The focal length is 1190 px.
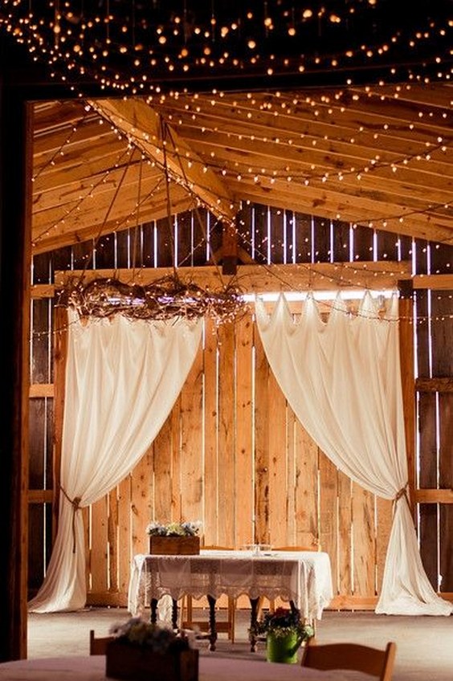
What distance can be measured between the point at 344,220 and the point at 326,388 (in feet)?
5.63

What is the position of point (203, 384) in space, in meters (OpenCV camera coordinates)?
(-0.23, 0.45, 12.23)

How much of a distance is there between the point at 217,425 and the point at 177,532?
3.02 metres

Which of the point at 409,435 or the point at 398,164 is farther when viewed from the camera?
the point at 409,435

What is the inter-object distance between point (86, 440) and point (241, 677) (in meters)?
8.18

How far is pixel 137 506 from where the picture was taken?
12.3m

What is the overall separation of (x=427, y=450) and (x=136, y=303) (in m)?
4.26

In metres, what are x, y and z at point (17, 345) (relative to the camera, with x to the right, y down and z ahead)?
(-1.16, 0.03, 6.63)

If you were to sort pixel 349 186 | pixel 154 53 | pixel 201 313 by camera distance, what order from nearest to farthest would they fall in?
pixel 154 53, pixel 201 313, pixel 349 186

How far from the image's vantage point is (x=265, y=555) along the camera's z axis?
916 cm

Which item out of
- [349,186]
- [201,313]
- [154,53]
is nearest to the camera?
[154,53]

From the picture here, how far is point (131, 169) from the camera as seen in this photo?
10.9 meters

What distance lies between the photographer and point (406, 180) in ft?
33.3

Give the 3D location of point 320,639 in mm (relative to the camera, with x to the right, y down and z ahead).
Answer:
(776, 2461, 9812)

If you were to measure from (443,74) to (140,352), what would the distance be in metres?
6.53

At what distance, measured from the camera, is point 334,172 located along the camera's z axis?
34.0 ft

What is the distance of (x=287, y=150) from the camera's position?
1004 cm

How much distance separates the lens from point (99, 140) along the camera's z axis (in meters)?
10.0

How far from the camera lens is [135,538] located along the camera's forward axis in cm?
1225

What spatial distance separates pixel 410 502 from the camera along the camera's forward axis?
1159cm

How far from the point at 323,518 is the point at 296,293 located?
227cm

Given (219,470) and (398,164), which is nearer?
(398,164)

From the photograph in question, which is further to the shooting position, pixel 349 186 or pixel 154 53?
pixel 349 186
